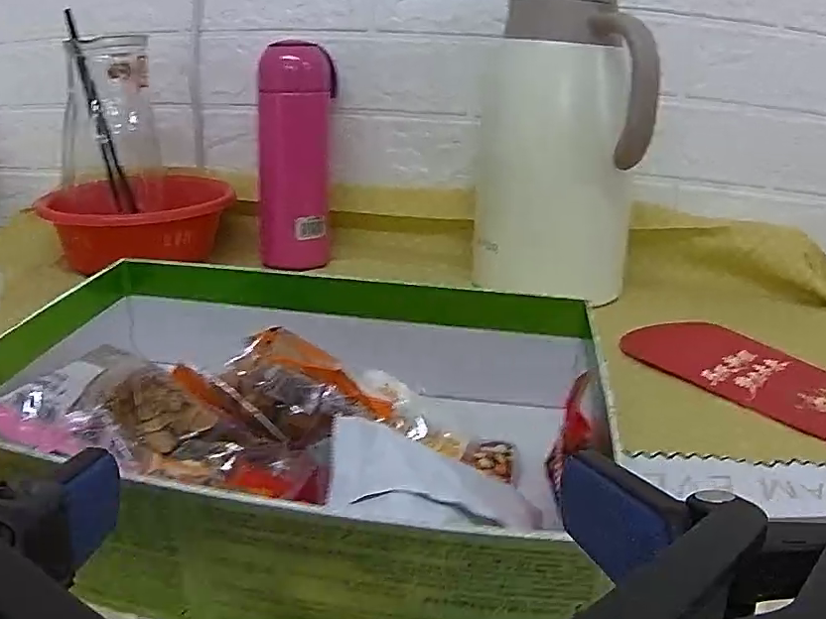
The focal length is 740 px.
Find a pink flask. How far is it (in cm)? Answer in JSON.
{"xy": [297, 155], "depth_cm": 64.9}
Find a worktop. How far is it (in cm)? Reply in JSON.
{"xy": [719, 413], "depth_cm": 41.0}
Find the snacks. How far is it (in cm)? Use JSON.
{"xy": [242, 413], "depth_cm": 31.7}
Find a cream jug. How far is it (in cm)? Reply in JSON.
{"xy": [555, 145], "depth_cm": 55.4}
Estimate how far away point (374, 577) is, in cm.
22.2
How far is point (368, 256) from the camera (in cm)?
70.4
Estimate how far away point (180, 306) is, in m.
0.456
